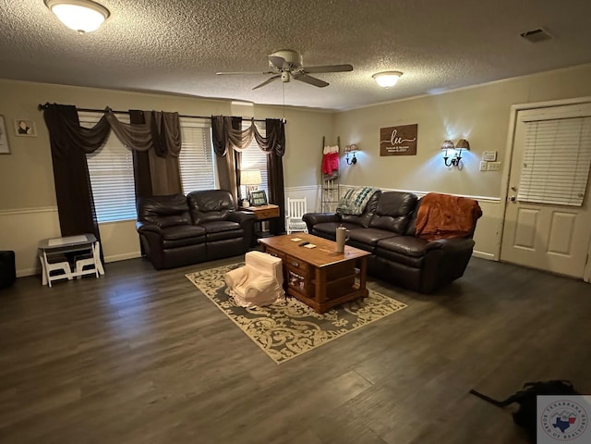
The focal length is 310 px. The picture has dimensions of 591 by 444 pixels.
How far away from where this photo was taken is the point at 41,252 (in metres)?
3.74

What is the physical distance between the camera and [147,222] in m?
4.47

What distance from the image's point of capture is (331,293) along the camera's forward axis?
10.3ft

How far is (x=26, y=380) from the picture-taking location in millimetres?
2152

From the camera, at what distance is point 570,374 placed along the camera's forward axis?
2.15 m

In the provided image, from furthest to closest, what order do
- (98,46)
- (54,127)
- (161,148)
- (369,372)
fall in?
1. (161,148)
2. (54,127)
3. (98,46)
4. (369,372)

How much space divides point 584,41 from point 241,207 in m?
4.70

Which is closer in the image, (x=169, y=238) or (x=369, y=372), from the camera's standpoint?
(x=369, y=372)

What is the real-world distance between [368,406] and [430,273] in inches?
71.4

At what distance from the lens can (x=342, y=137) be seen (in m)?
6.77

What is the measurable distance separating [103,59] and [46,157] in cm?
192

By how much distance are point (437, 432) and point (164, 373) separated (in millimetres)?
1780

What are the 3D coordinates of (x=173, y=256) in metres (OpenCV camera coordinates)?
(-1.66, 0.47, 4.24)

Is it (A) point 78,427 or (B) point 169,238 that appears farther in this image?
(B) point 169,238

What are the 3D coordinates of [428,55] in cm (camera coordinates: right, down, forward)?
(134, -167, 315)

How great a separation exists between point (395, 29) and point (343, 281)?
7.44 ft

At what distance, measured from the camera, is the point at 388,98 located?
214 inches

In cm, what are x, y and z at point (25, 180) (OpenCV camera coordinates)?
(-351, -53, 406)

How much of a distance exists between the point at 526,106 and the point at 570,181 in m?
1.07

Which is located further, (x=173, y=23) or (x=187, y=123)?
(x=187, y=123)

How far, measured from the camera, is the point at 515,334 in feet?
8.67

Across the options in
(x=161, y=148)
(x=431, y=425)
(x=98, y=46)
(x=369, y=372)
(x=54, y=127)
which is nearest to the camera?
(x=431, y=425)

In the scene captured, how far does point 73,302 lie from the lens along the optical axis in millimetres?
3289
